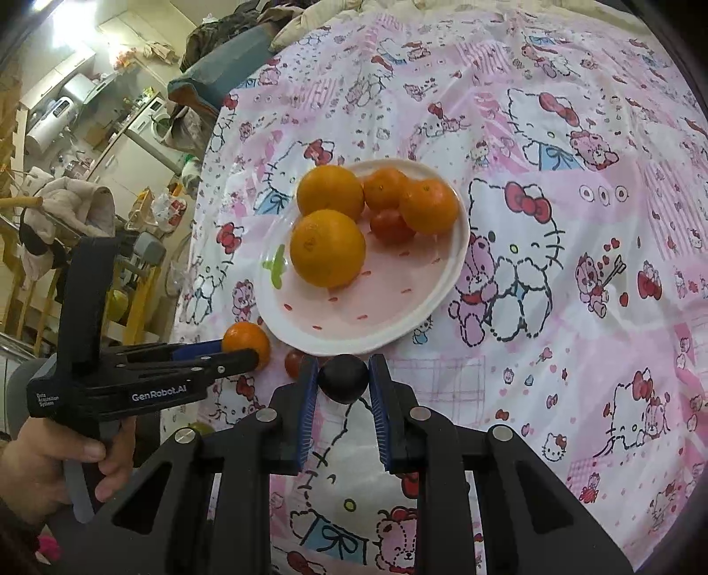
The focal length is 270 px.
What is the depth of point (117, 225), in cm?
156.5
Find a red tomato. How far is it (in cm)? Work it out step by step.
Position in the image: (389, 228)
Opposite edges: (378, 212), (402, 243)
Size in pixels = sqrt((402 - 378)^2 + (243 - 212)^2) = 39 px
True size ≈ 3.2 cm
Distance from the camera = focal length * true size / size in pixels = 270 * 3.2 / 39 = 22.2 cm
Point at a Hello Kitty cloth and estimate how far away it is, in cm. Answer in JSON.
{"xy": [569, 332], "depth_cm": 13.6}
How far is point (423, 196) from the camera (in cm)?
17.5
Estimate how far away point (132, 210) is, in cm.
156.2
